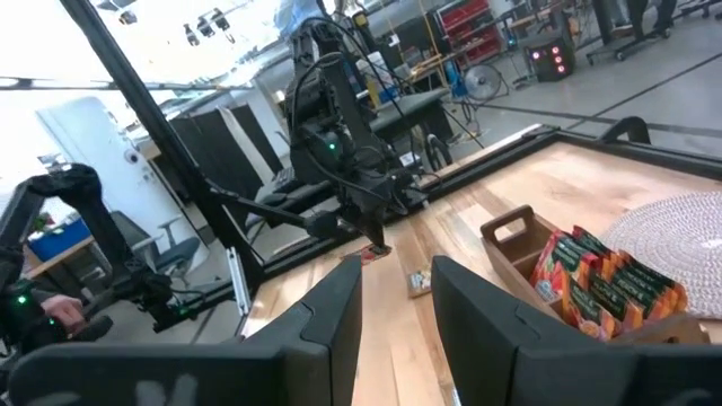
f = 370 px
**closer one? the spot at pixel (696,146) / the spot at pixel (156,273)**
the spot at pixel (156,273)

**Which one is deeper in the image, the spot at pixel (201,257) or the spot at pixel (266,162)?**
the spot at pixel (266,162)

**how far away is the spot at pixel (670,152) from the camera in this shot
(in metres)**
approximately 0.51 m

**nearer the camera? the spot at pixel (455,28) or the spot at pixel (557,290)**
the spot at pixel (557,290)

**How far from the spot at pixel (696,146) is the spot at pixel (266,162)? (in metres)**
approximately 3.89 m

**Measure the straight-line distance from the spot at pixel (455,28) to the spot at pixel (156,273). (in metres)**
approximately 5.03 m

